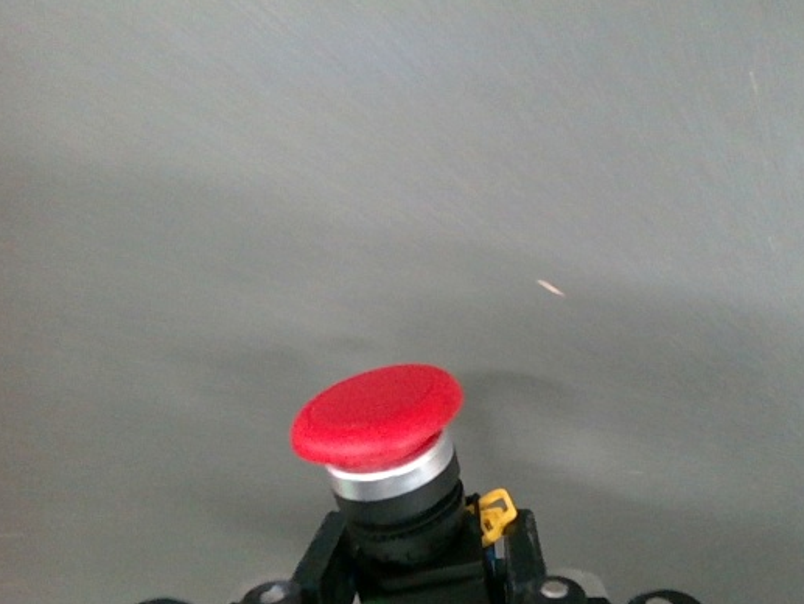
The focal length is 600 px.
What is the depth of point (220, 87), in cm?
16.6
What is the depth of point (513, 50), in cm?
16.2
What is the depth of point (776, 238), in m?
0.17
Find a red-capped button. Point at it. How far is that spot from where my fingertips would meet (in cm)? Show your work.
Where the fingertips would meet: pixel (430, 571), depth ≈ 16.4 cm
Red-capped button: pixel (367, 422), depth ≈ 13.2 cm
Forward = object depth − fingertip depth = 13.2 − 16.4 = -3.2 cm
Right of the fingertips ≈ -1.2 cm
Down from the fingertips ≈ -4.5 cm
Distance = √(forward² + right² + down²) = √((-3.2)² + (-1.2)² + (-4.5)²) = 5.7 cm
